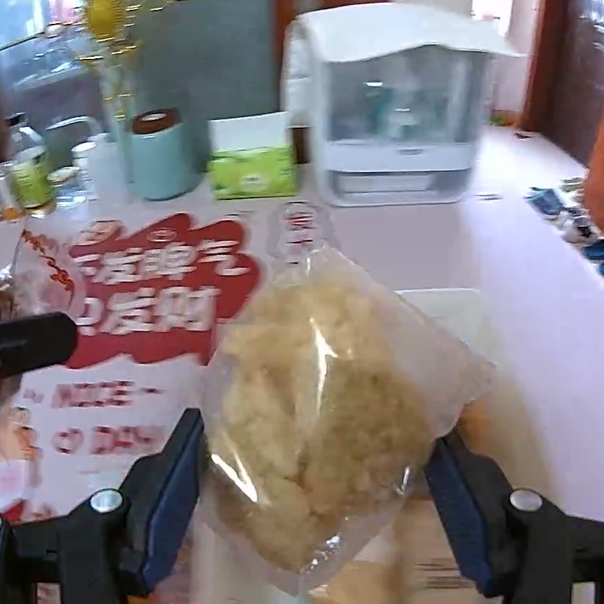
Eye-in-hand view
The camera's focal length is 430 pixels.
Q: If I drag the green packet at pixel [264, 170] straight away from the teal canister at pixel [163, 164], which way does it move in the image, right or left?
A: right
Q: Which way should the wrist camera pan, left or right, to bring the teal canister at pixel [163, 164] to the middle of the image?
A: left
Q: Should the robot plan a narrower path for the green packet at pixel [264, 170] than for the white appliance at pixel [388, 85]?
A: yes
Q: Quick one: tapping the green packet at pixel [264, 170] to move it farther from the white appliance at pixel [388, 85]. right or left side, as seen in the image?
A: right
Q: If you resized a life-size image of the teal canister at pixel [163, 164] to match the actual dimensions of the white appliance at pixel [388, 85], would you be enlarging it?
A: yes
